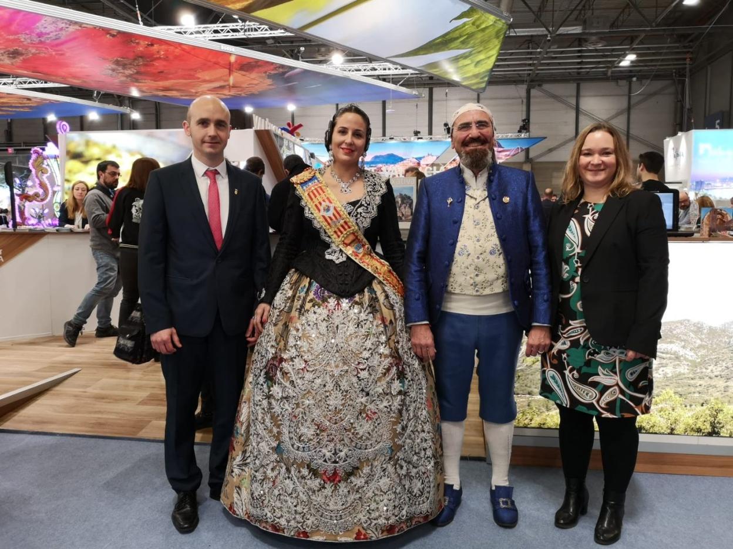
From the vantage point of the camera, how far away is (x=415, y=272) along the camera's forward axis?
2.00 meters

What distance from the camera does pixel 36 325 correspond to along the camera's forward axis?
515cm

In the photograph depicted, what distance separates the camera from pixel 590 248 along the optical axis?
1.88m

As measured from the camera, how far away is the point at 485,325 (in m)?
2.00

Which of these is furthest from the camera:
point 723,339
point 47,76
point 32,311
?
point 47,76

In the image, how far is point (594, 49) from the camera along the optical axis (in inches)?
535

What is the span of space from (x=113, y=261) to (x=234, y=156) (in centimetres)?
233

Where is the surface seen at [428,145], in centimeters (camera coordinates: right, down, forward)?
(161, -334, 1350)

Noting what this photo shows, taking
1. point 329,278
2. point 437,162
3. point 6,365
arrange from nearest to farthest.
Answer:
point 329,278 → point 6,365 → point 437,162

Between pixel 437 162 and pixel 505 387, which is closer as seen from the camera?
pixel 505 387

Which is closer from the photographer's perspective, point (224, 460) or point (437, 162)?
point (224, 460)

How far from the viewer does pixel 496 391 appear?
206 cm

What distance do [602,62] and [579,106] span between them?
173cm

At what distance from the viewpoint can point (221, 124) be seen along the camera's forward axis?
79.8 inches

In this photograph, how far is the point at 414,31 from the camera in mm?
5527

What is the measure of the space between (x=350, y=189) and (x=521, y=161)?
16172mm

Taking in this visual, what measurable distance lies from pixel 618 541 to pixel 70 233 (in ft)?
17.2

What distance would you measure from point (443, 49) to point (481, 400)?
530cm

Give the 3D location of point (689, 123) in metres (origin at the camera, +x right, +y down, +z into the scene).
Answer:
(8.95, -4.18, 14.41)

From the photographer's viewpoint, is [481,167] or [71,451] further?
[71,451]

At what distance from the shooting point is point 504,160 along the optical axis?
15797mm

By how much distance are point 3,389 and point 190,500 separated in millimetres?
2130

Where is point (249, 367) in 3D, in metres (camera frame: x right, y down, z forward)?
(-0.47, 0.38, 2.11)
